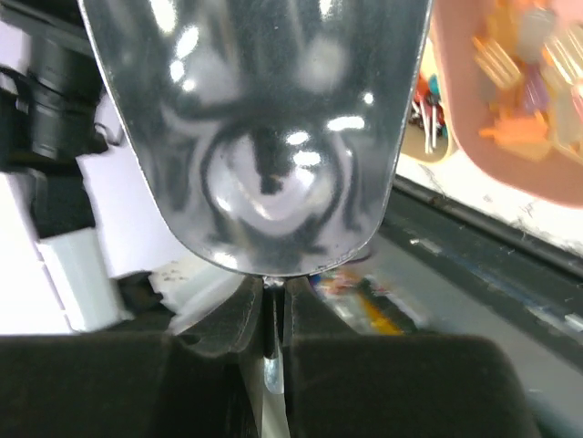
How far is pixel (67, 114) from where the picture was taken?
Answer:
11.6 inches
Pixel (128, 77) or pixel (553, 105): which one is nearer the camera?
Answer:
Pixel (128, 77)
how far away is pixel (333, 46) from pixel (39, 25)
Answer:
10.5 inches
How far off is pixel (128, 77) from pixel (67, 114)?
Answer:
10.4 inches
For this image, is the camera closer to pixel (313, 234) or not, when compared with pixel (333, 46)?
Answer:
No
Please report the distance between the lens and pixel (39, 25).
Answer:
9.6 inches
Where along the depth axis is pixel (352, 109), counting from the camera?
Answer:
3.4 inches
